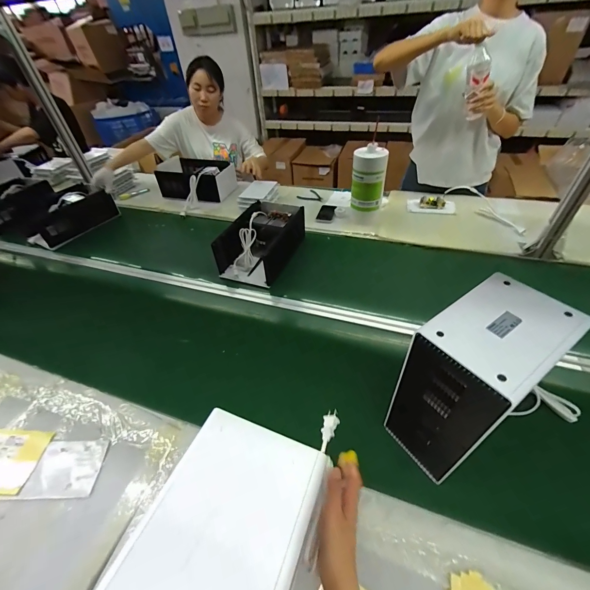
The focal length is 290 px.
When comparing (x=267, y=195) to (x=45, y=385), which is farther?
(x=267, y=195)

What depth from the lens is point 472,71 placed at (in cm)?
95.7

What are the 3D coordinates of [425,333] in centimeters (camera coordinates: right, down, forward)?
(18.2, 5.4, 40.9)

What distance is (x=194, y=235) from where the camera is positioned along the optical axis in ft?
4.544

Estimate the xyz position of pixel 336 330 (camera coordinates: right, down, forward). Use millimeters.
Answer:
(128, 109, 891)

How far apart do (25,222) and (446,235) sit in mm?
1891

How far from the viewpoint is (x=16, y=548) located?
1.802ft

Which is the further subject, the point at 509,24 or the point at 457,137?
the point at 457,137

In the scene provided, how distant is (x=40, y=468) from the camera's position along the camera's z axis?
2.038ft

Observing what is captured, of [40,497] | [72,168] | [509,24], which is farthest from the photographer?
[72,168]

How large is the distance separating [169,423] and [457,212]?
1.326 meters

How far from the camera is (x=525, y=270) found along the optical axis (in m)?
1.011

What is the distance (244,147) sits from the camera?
5.363ft

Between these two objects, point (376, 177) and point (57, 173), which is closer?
point (376, 177)

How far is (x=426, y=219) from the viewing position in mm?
1293

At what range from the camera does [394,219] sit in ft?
4.248

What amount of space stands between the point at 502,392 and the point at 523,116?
136.1 centimetres

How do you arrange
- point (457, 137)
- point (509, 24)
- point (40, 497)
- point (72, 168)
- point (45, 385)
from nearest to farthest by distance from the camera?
1. point (40, 497)
2. point (45, 385)
3. point (509, 24)
4. point (457, 137)
5. point (72, 168)

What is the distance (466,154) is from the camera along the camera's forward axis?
4.005 feet

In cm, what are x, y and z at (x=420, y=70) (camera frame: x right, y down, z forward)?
(48.2, -86.0, 111.9)

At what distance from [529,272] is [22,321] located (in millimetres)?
1966

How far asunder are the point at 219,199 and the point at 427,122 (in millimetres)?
999

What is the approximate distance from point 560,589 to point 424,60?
1467 mm
